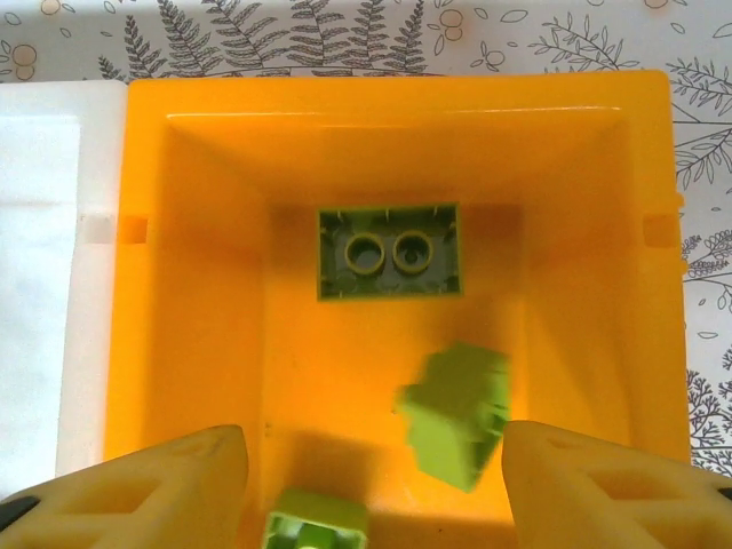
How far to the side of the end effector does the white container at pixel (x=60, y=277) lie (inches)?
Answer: Best guess: 5.0 inches to the left.
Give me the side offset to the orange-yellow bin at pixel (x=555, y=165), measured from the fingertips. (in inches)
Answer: Best guess: 2.0 inches to the right.
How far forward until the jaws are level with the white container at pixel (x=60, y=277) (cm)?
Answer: Roughly 9.3 centimetres.
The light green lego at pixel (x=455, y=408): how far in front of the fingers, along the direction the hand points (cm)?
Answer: That'd be 3.3 centimetres.
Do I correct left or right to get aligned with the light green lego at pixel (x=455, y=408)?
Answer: My answer: right.
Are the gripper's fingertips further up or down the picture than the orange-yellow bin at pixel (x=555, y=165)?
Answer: In the picture, the gripper's fingertips appear further down.
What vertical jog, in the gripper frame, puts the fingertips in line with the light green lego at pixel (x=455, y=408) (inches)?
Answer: It's 0.8 inches down in the gripper's frame.
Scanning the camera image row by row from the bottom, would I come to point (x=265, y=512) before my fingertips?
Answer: Yes.
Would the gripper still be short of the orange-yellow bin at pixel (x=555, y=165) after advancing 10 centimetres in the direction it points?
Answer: no
